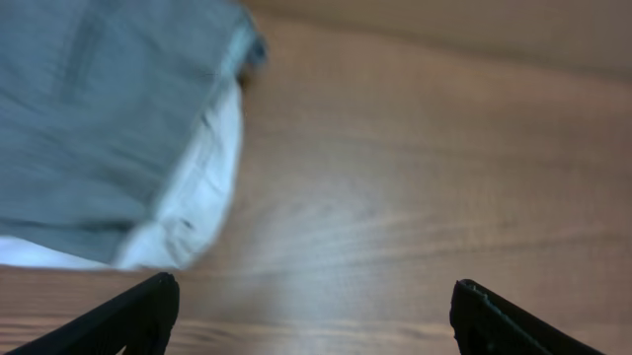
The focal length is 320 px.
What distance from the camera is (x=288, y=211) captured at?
351 mm

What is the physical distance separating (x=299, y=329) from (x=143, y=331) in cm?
26.6

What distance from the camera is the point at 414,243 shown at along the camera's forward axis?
1.211 feet

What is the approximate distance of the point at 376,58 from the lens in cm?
43.5

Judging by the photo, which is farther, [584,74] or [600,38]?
[584,74]

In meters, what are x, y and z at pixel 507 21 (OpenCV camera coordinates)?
(0.256, -0.212, 0.428)

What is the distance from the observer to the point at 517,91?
0.47m

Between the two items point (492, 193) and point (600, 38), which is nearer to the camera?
point (492, 193)

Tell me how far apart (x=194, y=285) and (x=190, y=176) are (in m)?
0.11

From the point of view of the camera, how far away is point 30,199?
20.3 centimetres

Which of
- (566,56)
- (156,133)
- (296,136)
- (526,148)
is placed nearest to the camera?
(156,133)

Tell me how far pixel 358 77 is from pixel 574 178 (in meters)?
0.33

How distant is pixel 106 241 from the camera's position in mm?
234

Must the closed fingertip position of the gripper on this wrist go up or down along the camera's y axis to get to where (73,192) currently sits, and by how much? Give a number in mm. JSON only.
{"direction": "up", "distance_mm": 24}

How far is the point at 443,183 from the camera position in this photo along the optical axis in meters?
0.40

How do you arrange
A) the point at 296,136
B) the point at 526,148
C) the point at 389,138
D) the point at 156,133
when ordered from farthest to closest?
the point at 526,148
the point at 389,138
the point at 296,136
the point at 156,133

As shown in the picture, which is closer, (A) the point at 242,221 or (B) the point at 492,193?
(A) the point at 242,221

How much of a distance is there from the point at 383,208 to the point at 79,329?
0.34m

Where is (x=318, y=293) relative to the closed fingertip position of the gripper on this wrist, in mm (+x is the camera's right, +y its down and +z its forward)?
(2, 85, 236)

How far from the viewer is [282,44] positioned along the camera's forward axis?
412mm

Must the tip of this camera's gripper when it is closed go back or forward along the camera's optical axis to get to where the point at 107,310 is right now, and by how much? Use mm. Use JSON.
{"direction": "back", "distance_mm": 27}

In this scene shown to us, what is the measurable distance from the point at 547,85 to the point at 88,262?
2.063 ft

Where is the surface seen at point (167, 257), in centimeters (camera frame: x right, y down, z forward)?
(-13.3, 7.0, 28.2)

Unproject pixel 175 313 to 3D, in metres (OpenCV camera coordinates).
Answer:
(-0.043, 0.041, 0.097)

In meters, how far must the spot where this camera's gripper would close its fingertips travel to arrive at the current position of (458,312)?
0.04

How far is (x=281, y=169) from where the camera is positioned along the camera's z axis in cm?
36.3

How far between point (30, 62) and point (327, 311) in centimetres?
32.7
